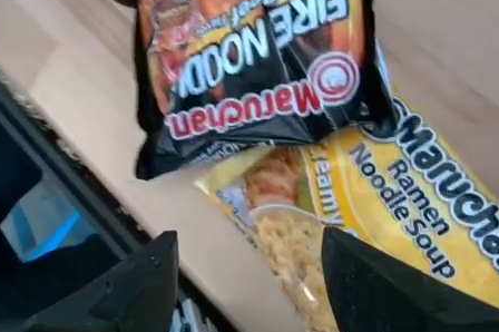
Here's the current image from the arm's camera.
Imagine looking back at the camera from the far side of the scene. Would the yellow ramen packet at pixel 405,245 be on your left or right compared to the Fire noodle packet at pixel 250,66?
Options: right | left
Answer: left
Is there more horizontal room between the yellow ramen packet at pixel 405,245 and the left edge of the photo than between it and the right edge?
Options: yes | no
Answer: yes
